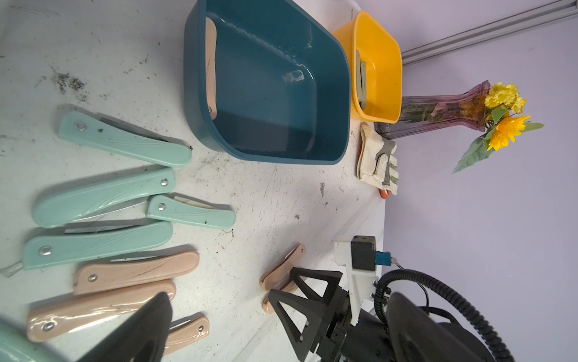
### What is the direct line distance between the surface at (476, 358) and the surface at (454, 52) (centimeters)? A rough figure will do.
80

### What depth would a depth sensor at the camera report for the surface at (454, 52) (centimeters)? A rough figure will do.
63

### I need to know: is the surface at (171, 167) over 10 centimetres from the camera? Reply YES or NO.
YES.

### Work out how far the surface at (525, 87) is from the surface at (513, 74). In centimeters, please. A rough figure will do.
4

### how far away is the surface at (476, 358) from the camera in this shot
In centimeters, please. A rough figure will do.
6

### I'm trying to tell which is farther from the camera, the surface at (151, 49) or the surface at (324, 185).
surface at (324, 185)

